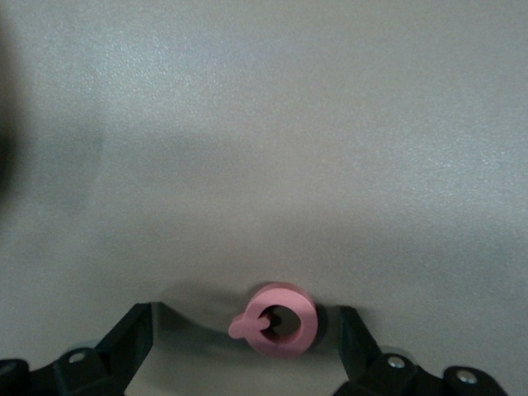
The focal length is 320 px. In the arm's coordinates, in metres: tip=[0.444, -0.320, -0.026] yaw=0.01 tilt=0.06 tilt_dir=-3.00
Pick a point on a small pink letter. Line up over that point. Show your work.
Small pink letter: at (275, 321)
Spot straight below the gripper: (246, 322)
Error right in the picture ≈ 0.015 m
Error up in the picture ≈ 0.010 m
Picture right, in the arm's axes = (cos(yaw), sin(yaw)) = (cos(0.01), sin(0.01)) = (1.000, 0.010)
Picture up, in the arm's axes = (-sin(yaw), cos(yaw)) = (-0.010, 1.000)
Move = error right · picture right + error up · picture up = 0.015 · (1.000, 0.010) + 0.010 · (-0.010, 1.000) = (0.015, 0.010) m
New position = tip + move = (0.444, -0.320) + (0.015, 0.010) = (0.459, -0.310) m
Length of the move = √(0.015² + 0.010²) = 0.018 m
Already lined up (within 0.02 m)? 0.018 < 0.02, so yes
